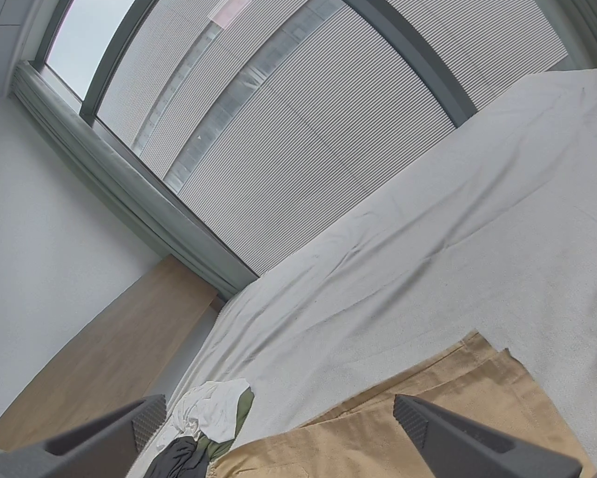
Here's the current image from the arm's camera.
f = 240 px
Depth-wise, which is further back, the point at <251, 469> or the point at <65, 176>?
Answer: the point at <65, 176>
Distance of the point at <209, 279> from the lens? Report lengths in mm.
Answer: approximately 1372 mm
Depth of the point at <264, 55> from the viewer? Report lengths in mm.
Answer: approximately 1020 mm
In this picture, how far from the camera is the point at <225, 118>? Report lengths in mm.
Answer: approximately 1165 mm
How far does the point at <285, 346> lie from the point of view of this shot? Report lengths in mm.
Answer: approximately 531 mm
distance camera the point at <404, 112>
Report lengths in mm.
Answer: approximately 1024 mm
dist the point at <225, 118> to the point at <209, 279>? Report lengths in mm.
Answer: approximately 901 mm
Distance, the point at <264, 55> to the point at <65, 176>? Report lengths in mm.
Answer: approximately 1389 mm
